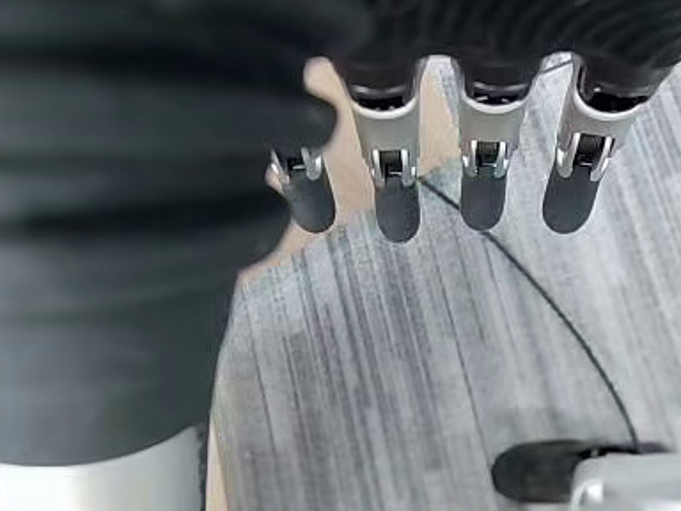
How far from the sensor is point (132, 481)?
0.061 meters

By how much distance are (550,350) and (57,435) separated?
24.14 inches

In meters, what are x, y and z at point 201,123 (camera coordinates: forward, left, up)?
(0.049, 0.011, 0.010)

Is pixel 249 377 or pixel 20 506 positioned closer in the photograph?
pixel 20 506

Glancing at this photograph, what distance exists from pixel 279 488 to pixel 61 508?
27.02 inches

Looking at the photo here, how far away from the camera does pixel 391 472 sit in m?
0.635

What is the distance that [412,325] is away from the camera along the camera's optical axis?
67.9cm

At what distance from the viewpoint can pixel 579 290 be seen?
0.611 m

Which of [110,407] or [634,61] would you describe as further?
[634,61]

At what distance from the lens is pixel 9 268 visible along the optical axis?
1.93 inches

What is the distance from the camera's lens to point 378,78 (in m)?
0.129

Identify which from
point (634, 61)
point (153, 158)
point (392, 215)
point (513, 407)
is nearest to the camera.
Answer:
point (153, 158)

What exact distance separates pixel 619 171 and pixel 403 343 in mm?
311

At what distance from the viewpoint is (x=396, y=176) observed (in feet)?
0.591

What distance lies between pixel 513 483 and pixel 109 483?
1.939ft

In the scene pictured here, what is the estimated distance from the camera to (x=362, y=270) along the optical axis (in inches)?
28.64

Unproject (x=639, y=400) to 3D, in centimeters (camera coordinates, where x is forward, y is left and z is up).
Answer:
(55.3, -31.2, -14.9)

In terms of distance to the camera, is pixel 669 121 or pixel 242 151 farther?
pixel 669 121

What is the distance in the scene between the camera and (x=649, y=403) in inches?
21.57

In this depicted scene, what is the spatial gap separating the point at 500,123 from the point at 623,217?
530 mm

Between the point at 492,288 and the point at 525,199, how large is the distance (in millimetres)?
111

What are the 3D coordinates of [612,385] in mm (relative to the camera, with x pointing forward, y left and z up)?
(568, -289, -137)

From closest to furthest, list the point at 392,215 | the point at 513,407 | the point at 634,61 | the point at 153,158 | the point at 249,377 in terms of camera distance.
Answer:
the point at 153,158
the point at 634,61
the point at 392,215
the point at 513,407
the point at 249,377
